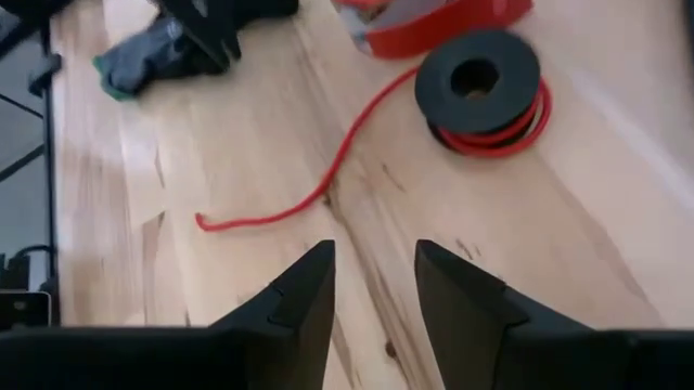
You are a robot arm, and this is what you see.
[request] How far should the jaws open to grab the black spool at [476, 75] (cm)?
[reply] 6.6cm
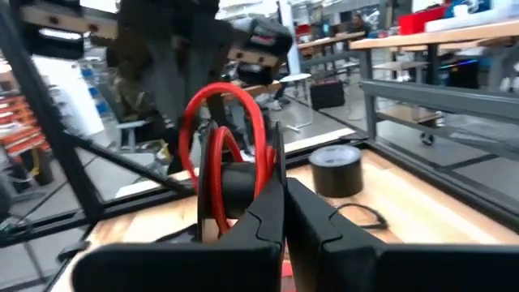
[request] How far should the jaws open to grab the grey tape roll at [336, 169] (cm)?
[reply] 9.6cm
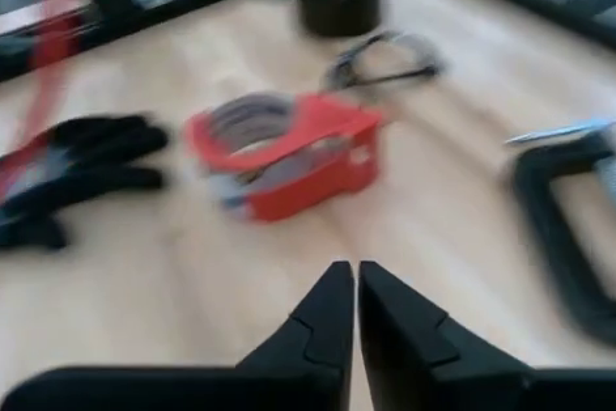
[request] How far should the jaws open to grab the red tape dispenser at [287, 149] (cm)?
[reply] 12.0cm
